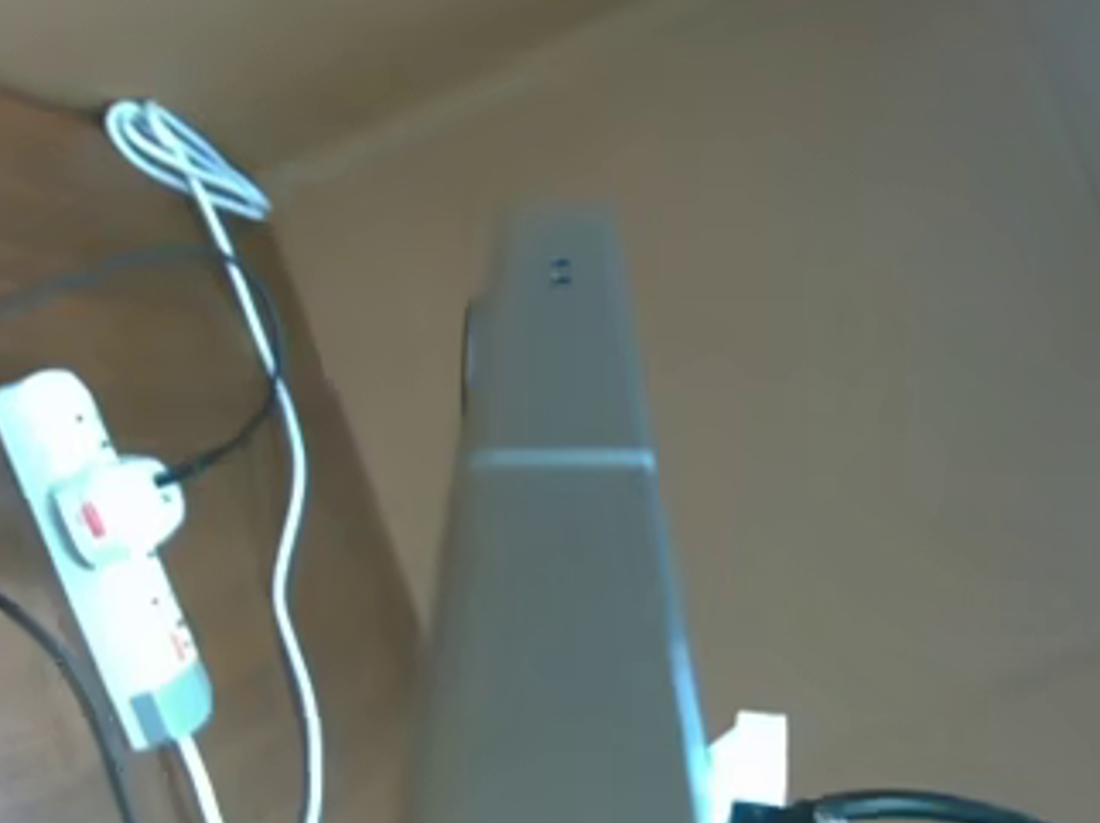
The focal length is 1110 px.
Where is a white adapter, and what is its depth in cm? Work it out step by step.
Location: (107, 510)
Edge pixels: (50, 370), (199, 726)
Size in the image = √((199 − 50)² + (726 − 370)²) = 386 px
True size ≈ 20.2 cm
Distance from the camera = focal length × true size ÷ size in the image = 1110 × 20.2 ÷ 386 = 58.1 cm
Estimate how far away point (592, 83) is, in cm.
88.2
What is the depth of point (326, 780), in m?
0.737
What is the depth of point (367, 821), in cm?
76.7
